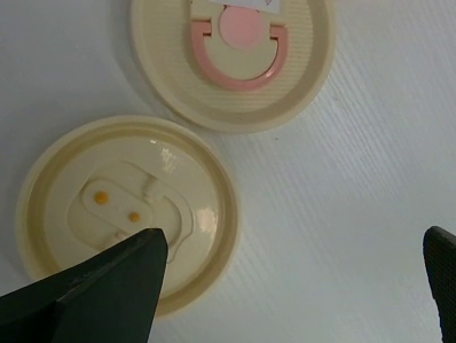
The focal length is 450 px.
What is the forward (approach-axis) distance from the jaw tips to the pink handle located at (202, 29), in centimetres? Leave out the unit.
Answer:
13.4
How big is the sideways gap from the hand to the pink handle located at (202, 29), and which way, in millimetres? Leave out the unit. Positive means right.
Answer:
-48
